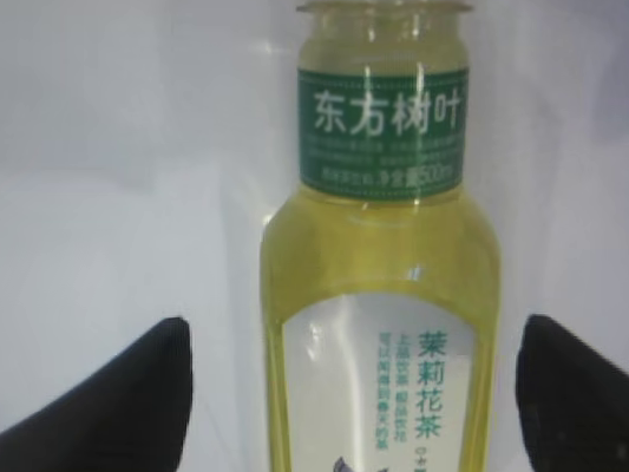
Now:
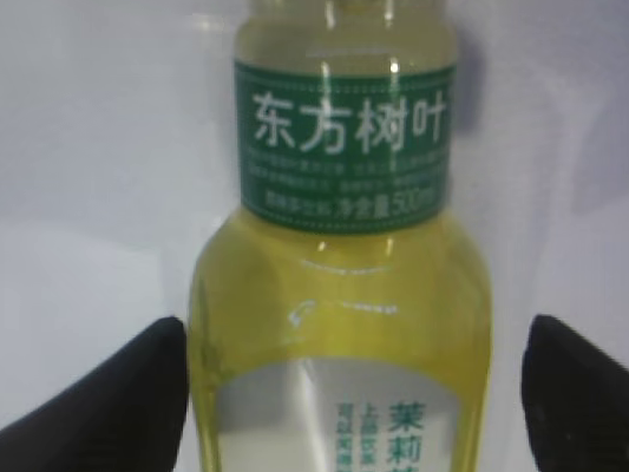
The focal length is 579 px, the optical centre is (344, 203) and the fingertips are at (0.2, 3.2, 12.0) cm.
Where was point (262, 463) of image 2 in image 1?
[318, 382]
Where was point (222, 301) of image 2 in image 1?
[287, 253]
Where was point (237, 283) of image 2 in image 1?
[299, 239]
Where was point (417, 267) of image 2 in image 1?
[439, 226]
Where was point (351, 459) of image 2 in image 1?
[389, 379]
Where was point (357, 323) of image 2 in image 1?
[394, 267]
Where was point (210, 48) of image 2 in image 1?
[277, 68]
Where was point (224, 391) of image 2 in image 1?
[290, 321]
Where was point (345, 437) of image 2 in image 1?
[384, 360]
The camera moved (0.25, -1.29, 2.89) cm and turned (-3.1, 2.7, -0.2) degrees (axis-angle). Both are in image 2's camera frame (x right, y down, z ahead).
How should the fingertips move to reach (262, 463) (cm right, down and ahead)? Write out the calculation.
Match in image 1: (318, 382)
Lens distortion: small
With the camera's turn undone = (318, 382) rotated by (3.1, -2.7, 0.2) degrees = (291, 349)
Shift in y = 349 - 463 = -114 px
Pixels from centre = 349 - 203 = 146 px
Depth = (focal length * move down - pixels from centre * move ahead) / shift = (579 * (-1.29) - 146 * 2.89) / (-114) = (-746.91 - 421.94) / (-114) = -1168.85 / (-114) = 10.3 cm
Right of the camera = (x - centre x) * depth / focal length = (262 - 344) * 10.3 / 579 = -1.5 cm
Down from the camera = (y - centre y) * depth / focal length = (463 - 203) * 10.3 / 579 = 4.6 cm
Offset = (right, down, depth) - fingertips = (-1.5, 4.6, 10.3) - (0.2, 3.2, 12.0) = (-1.7, 1.4, -1.7) cm
Would closing now pinch that exact spot? yes
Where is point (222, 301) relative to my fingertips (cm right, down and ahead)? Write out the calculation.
Match in image 1: (287, 253)
Lens distortion: small
With the camera's turn undone = (287, 253) rotated by (3.1, -2.7, 0.2) degrees = (259, 222)
Shift in y = 222 - 301 = -79 px
Pixels from centre = 222 - 203 = 19 px
Depth = (focal length * move down - pixels from centre * move ahead) / shift = (579 * (-1.29) - 19 * 2.89) / (-79) = (-746.91 - 54.91) / (-79) = -801.82 / (-79) = 10.1 cm
Right of the camera = (x - centre x) * depth / focal length = (222 - 344) * 10.1 / 579 = -2.1 cm
Down from the camera = (y - centre y) * depth / focal length = (301 - 203) * 10.1 / 579 = 1.7 cm
Offset = (right, down, depth) - fingertips = (-2.1, 1.7, 10.1) - (0.2, 3.2, 12.0) = (-2.3, -1.5, -1.9) cm
Would closing now pinch that exact spot? no
